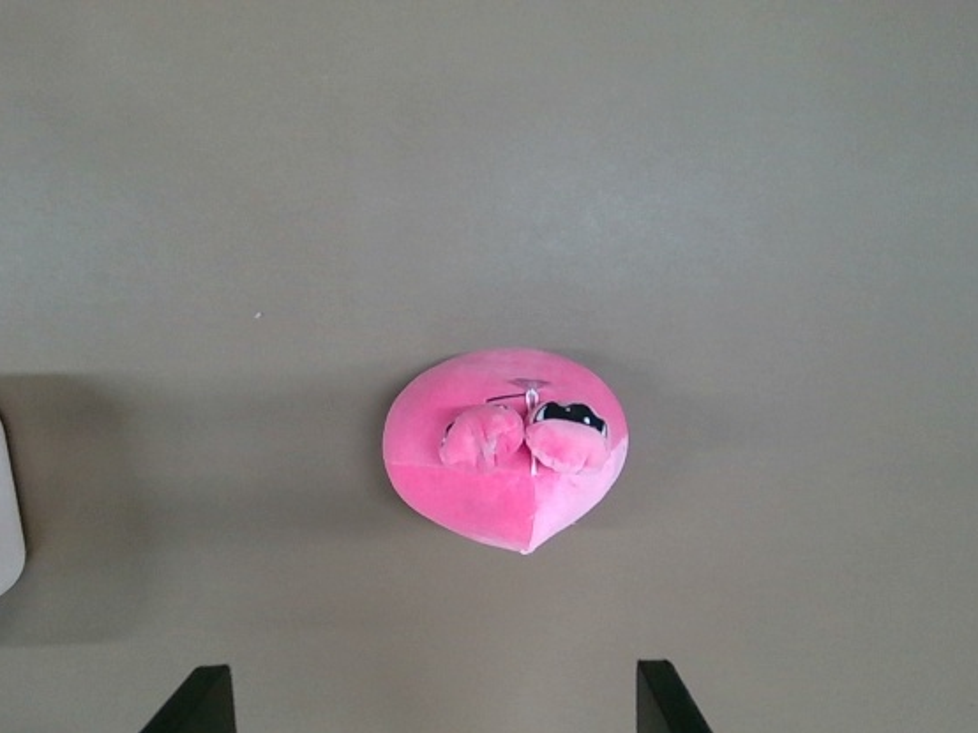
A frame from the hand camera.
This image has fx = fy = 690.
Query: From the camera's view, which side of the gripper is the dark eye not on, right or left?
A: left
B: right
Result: A: left
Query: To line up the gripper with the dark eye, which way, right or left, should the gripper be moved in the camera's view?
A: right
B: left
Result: A: right
